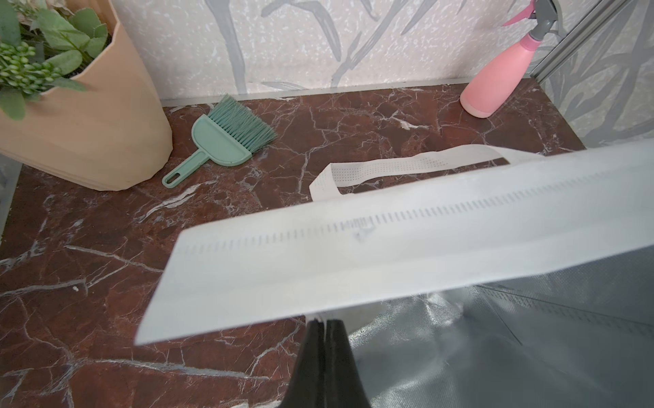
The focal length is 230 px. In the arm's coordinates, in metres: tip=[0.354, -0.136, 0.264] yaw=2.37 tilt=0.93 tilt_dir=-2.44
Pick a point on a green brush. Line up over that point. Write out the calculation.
Green brush: at (227, 141)
Going straight down, the gripper lands at: (300, 325)
Offset right in the image ≈ -0.146 m
Offset up in the image ≈ 0.276 m
Image right, in the arm's axes = (cos(yaw), sin(yaw)) = (cos(2.37), sin(2.37)) = (-0.717, 0.697)
Image up, in the arm's axes = (-sin(yaw), cos(yaw)) = (-0.697, -0.717)
Move = offset right * image right + offset up * image up = -0.146 * (-0.717, 0.697) + 0.276 * (-0.697, -0.717) = (-0.088, -0.300) m
Goal = tip + move = (0.354, -0.136) + (-0.088, -0.300) = (0.266, -0.436) m
Distance to move = sqrt((-0.088)^2 + (-0.300)^2) = 0.313 m
Lined up before the move (within 0.02 m)? 0.313 >= 0.02, so no
